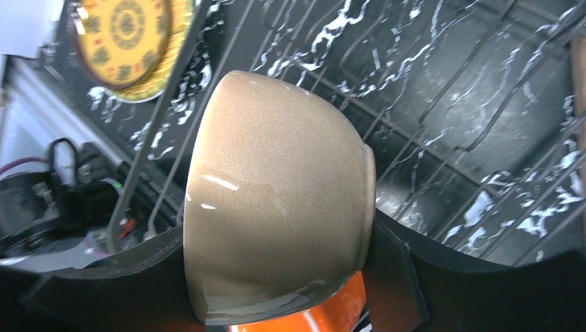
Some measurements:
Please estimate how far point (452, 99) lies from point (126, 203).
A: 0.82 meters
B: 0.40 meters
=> B
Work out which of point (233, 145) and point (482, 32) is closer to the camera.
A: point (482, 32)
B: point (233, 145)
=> B
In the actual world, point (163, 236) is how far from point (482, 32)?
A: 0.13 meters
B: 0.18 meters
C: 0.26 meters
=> C
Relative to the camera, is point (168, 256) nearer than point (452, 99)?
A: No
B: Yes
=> B
